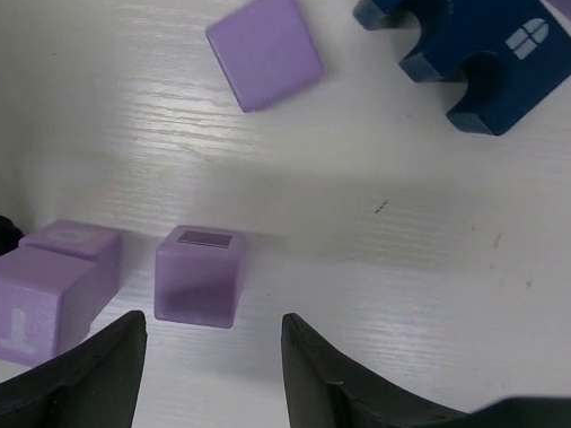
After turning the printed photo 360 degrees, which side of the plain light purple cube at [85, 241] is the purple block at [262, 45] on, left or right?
Right.
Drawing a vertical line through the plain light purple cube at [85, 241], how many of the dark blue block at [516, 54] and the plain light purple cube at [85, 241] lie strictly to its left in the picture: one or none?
None.
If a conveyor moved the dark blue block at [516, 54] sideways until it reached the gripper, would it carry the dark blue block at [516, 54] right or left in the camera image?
Left.
